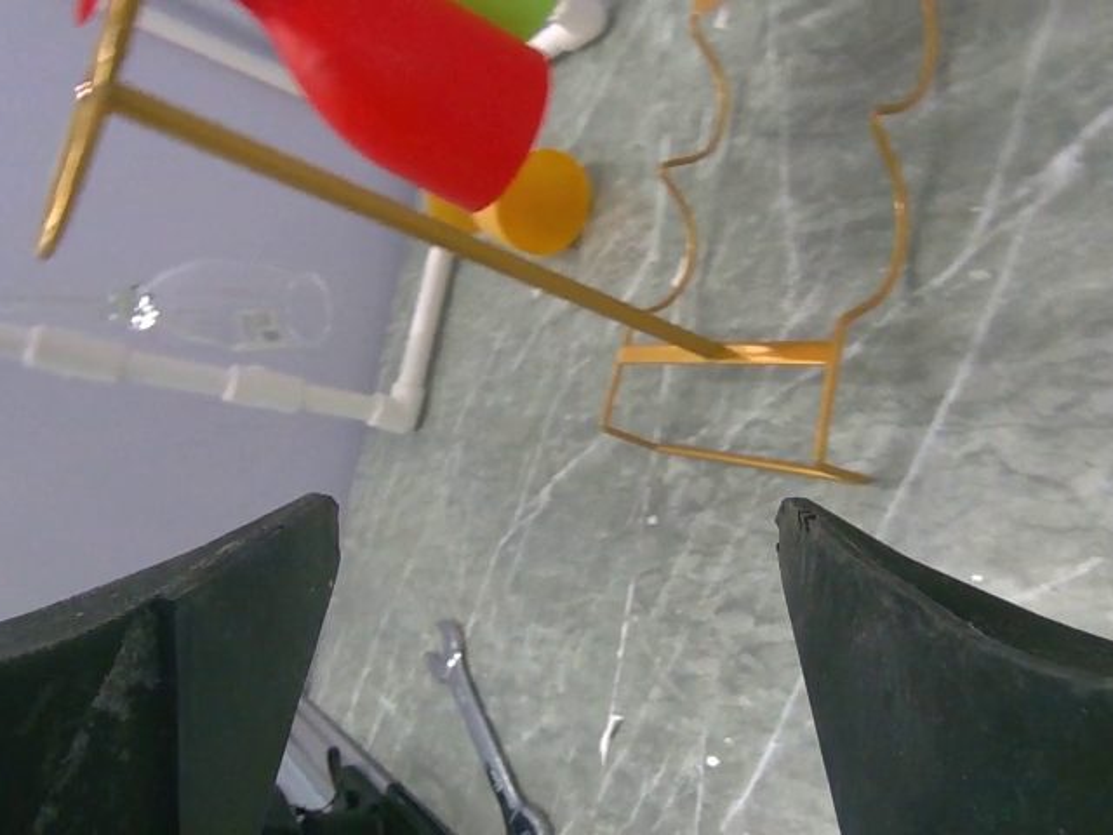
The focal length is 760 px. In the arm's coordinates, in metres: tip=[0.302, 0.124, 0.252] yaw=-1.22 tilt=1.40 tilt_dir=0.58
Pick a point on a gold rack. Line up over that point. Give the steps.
Gold rack: pixel (106, 96)
Spot straight below the gripper: (1064, 623)
Error right in the image ≈ -0.072 m
Error up in the image ≈ 0.108 m
Image right, in the arm's axes = (cos(yaw), sin(yaw)) = (cos(-1.22), sin(-1.22)) = (0.344, -0.939)
Image up, in the arm's axes = (-sin(yaw), cos(yaw)) = (0.939, 0.344)
Move = error right * image right + error up * image up = -0.072 * (0.344, -0.939) + 0.108 * (0.939, 0.344) = (0.077, 0.105) m
Target = tip + move = (0.302, 0.124) + (0.077, 0.105) = (0.379, 0.229) m
Length of the move = sqrt(0.077^2 + 0.105^2) = 0.130 m
Lined up before the move (within 0.02 m)? 0.130 >= 0.02, so no
